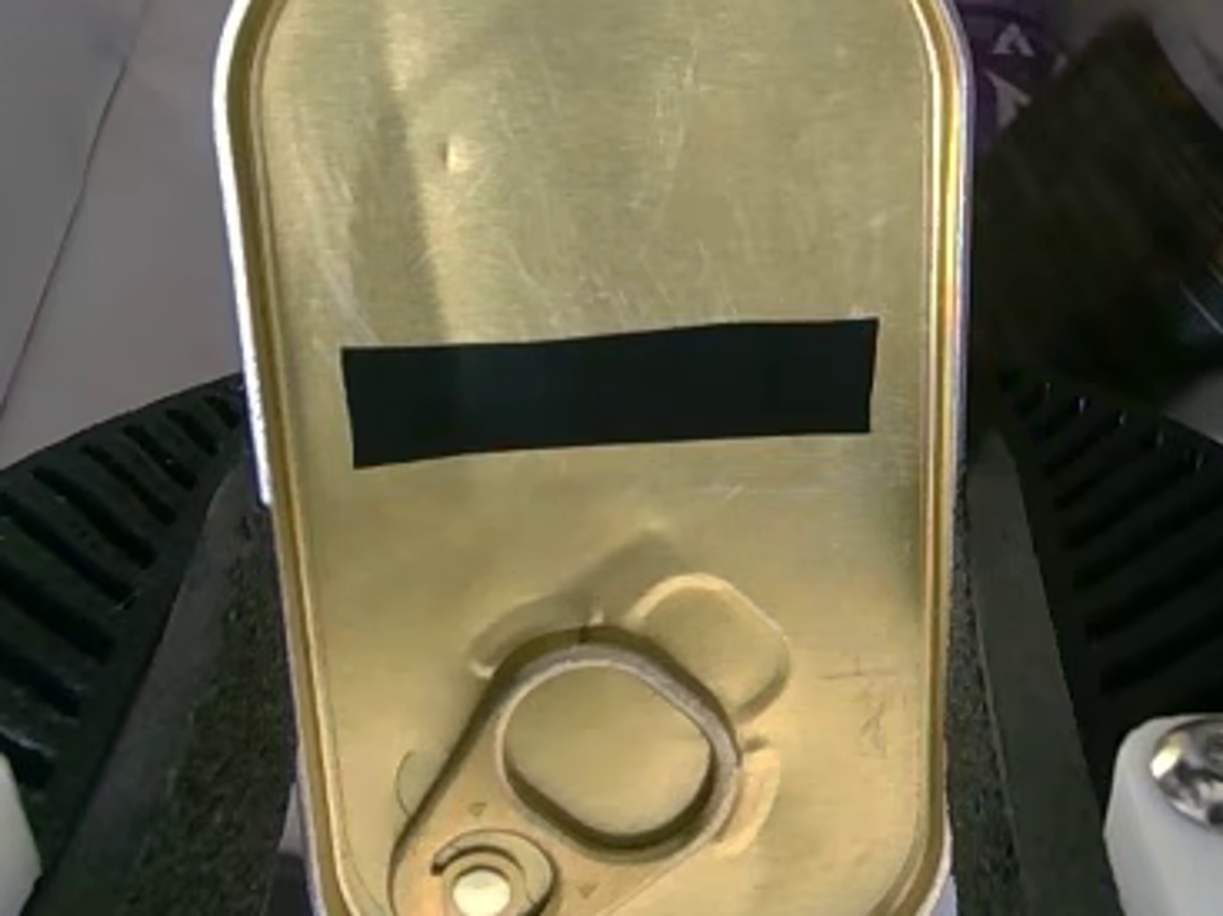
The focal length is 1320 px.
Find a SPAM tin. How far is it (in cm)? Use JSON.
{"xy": [628, 171], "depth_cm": 9.9}
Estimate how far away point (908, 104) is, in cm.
10.0
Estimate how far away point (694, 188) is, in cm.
10.0
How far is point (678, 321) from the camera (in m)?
0.102
